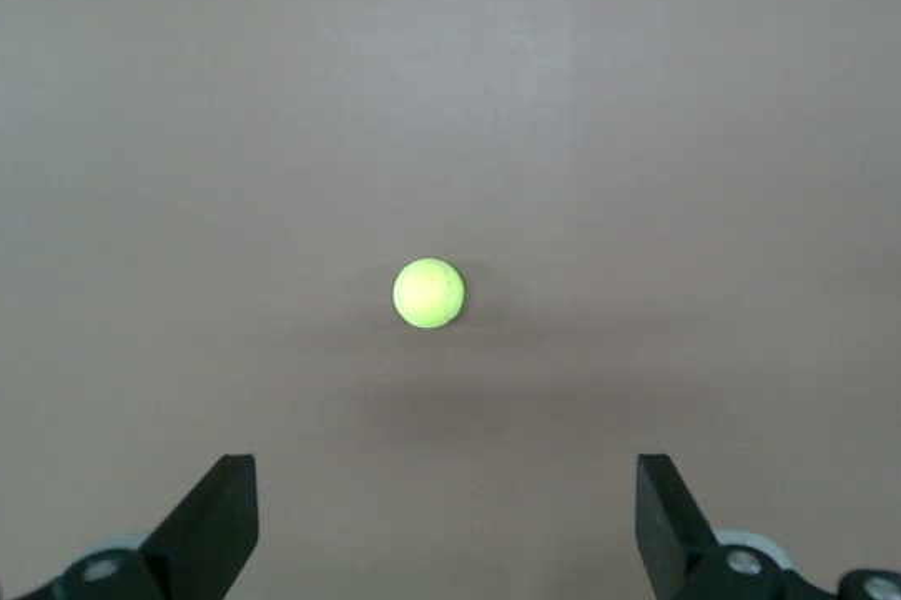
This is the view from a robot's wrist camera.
[INFO] width of the tennis ball in scene (centimeters): 6
[INFO] depth at the tennis ball (centimeters): 59
